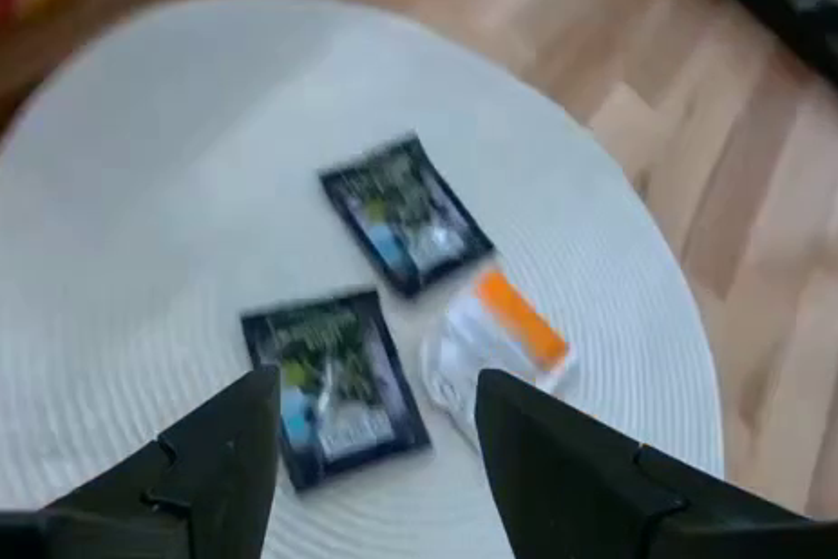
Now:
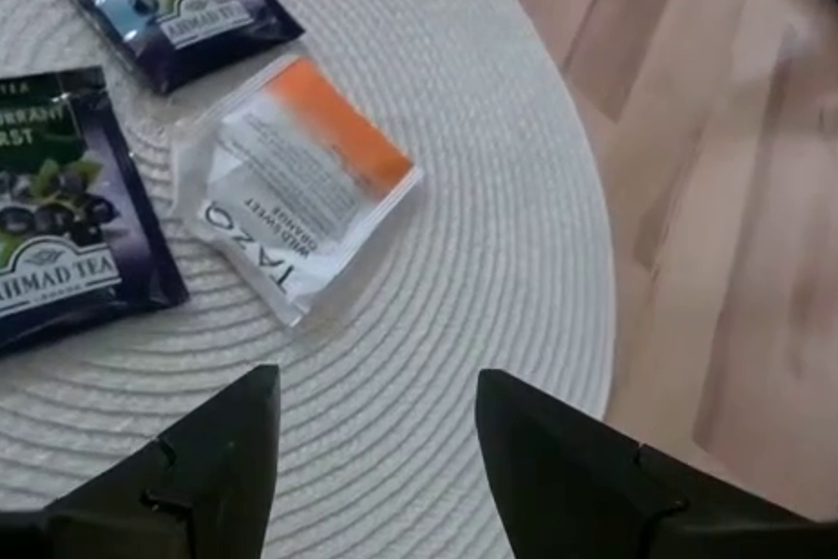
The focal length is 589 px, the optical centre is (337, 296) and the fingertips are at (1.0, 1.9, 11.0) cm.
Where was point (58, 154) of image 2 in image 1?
[354, 347]
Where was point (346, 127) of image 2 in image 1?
[524, 319]
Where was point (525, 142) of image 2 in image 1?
[651, 325]
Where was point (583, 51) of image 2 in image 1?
[696, 244]
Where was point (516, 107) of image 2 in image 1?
[644, 297]
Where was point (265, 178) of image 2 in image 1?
[475, 359]
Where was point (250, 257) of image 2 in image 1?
[466, 417]
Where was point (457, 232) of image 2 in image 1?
[601, 401]
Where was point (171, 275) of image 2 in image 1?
[421, 430]
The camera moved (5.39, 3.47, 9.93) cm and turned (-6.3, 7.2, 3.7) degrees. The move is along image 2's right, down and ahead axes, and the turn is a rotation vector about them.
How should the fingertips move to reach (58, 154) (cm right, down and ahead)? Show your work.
Same point in image 1: (354, 347)
Lens distortion: small
Corrected for the turn = (354, 347) rotated by (6.3, -7.2, -3.7) degrees = (281, 283)
Disparity in x = 281 - 58 = 223 px
Pixels from centre = 281 - 337 = -56 px
Depth = (focal length * move right - pixels from centre * move ahead) / disparity = (589 * 5.39 - (-56) * 9.93) / 223 = (3174.71 - (-556.08)) / 223 = 3730.79 / 223 = 16.7 cm
Right of the camera = (x - centre x) * depth / focal length = (58 - 337) * 16.7 / 589 = -7.9 cm
Down from the camera = (y - centre y) * depth / focal length = (154 - 296) * 16.7 / 589 = -4.0 cm
From the fingertips = (right, down, depth) - fingertips = (-7.9, -4.0, 16.7) - (1.0, 1.9, 11.0) = (-8.9, -5.9, 5.7) cm
Between the fingers? no
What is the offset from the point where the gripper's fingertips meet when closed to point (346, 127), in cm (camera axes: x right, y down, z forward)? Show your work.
Same point in image 1: (524, 319)
Lens distortion: small
Corrected for the turn = (524, 319) rotated by (6.3, -7.2, -3.7) degrees = (445, 245)
Disparity in y = 245 - 127 = 118 px
Pixels from centre = 245 - 296 = -51 px
Depth = (focal length * move down - pixels from centre * move ahead) / disparity = (589 * 3.47 - (-51) * 9.93) / 118 = (2043.83 - (-506.43)) / 118 = 2550.26 / 118 = 21.6 cm
Right of the camera = (x - centre x) * depth / focal length = (346 - 337) * 21.6 / 589 = 0.3 cm
Down from the camera = (y - centre y) * depth / focal length = (127 - 296) * 21.6 / 589 = -6.2 cm
From the fingertips = (right, down, depth) - fingertips = (0.3, -6.2, 21.6) - (1.0, 1.9, 11.0) = (-0.7, -8.1, 10.6) cm
Between the fingers? no
